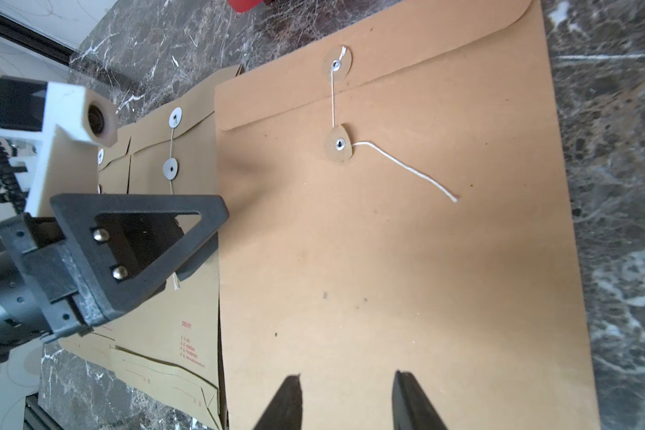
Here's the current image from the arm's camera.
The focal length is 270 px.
For alignment with the flap disc at (338, 62), what lateral step should the arm take (metres)? Count right as positive. -0.009
For alignment with the body disc at (340, 144), what lateral step should the arm take (metres)? Use signs: + is right. -0.008
From the tips of the fingers, how far forward along the approach axis is the flap disc at (338, 62) (metres)? 0.168
Would the gripper still be short of the body disc at (340, 144) after advancing 0.07 meters in the direction it points? (Y/N) Y
